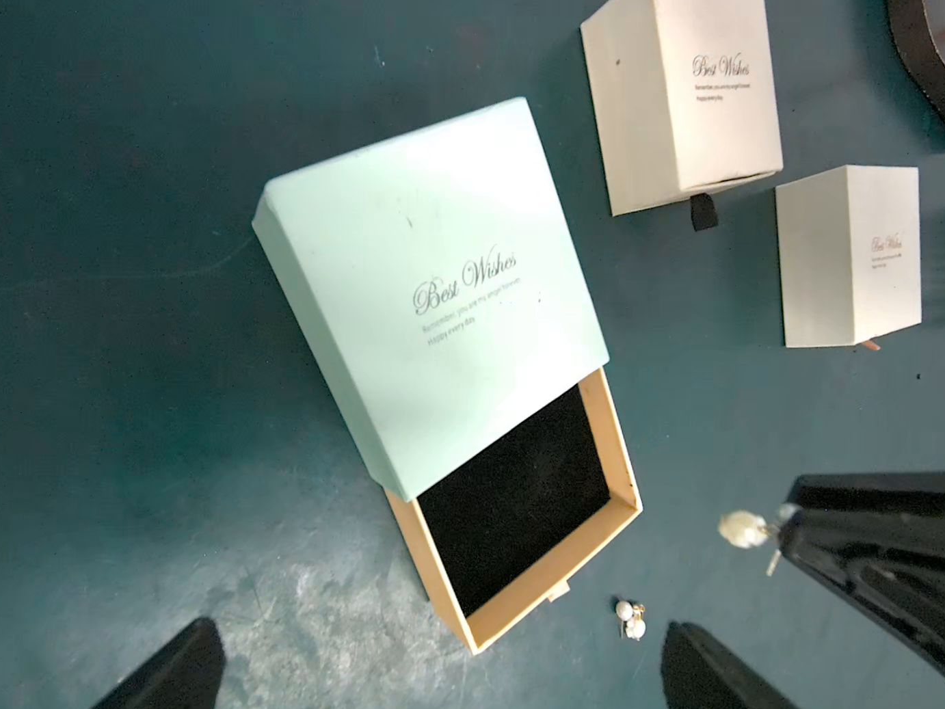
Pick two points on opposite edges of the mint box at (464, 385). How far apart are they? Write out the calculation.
Actual span ≈ 15.4 cm
Edges: (382, 142), (538, 602)
Apparent span = √((538 - 382)² + (602 - 142)²) = 486 px
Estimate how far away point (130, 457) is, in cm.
13.1
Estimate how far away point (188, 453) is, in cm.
13.8
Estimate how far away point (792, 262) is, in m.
0.274
